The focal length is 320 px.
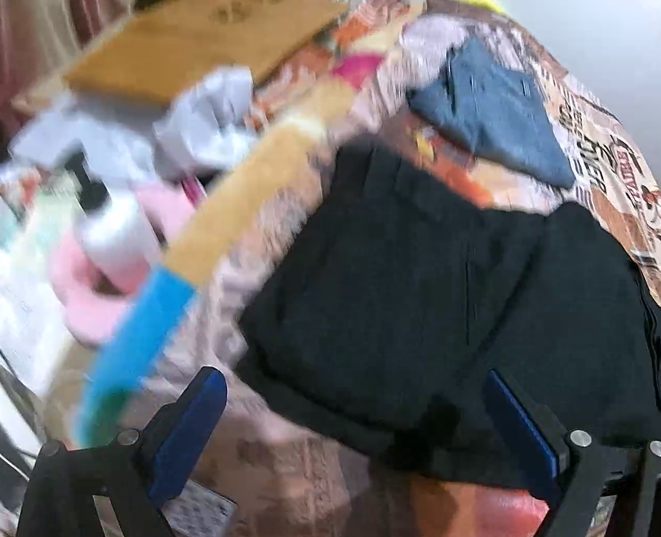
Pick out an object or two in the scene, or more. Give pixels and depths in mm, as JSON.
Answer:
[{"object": "white bottle", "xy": [114, 238], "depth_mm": 219}, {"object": "jeans", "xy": [498, 113], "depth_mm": 373}, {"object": "black pants", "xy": [436, 300], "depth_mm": 170}]

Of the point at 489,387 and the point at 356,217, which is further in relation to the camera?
the point at 356,217

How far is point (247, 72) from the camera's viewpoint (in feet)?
1.03

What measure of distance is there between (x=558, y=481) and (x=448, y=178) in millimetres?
296

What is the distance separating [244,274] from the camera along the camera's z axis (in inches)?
6.36

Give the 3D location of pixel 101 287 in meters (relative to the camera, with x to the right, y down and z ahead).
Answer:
(-0.240, 0.017, 0.272)

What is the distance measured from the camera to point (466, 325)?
6.45 inches

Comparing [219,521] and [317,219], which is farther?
[317,219]

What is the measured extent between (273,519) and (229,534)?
0.02 meters

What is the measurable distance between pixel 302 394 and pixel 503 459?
0.10 meters

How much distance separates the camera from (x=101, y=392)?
11.5 centimetres

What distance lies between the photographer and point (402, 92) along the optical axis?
321 millimetres

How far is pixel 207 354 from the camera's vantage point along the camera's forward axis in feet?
0.46

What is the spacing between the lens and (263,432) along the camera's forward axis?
0.14 meters

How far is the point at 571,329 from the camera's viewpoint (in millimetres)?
168

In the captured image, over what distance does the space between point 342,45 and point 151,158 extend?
0.51 m

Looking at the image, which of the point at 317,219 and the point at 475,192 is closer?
the point at 317,219

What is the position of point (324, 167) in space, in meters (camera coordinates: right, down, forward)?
(-0.005, -0.069, 0.211)
